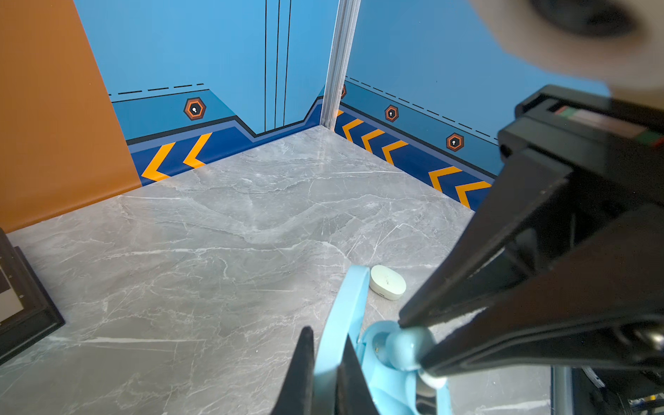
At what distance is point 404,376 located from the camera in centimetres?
10.2

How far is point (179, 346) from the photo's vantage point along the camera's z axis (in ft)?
0.93

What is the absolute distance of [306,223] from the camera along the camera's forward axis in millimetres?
471

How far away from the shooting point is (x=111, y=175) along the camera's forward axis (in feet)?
1.41

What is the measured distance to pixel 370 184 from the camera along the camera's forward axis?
618mm

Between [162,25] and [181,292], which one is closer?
[181,292]

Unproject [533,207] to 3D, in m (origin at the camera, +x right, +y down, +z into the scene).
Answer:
(0.069, 0.000, 0.084)

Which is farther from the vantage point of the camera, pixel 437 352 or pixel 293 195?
pixel 293 195

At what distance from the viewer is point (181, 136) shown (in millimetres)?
496

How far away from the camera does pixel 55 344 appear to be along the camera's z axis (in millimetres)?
260

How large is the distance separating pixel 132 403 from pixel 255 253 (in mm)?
210

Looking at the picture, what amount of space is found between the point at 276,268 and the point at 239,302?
2.89 inches

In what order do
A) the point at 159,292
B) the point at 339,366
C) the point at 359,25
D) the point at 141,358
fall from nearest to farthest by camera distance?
the point at 339,366 < the point at 141,358 < the point at 159,292 < the point at 359,25

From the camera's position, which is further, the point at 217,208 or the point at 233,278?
the point at 217,208

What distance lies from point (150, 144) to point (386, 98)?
2.012 ft

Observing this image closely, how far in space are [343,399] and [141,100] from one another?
539mm

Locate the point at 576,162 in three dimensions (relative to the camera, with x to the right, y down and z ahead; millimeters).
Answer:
(80, -14, 80)

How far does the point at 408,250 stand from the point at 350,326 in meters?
0.42

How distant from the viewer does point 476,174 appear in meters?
0.65

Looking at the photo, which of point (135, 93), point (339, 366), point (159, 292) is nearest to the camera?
point (339, 366)

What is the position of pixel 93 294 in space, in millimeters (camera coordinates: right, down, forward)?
(-314, 107, 304)

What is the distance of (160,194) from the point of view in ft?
1.47

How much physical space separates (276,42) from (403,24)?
1.090 ft
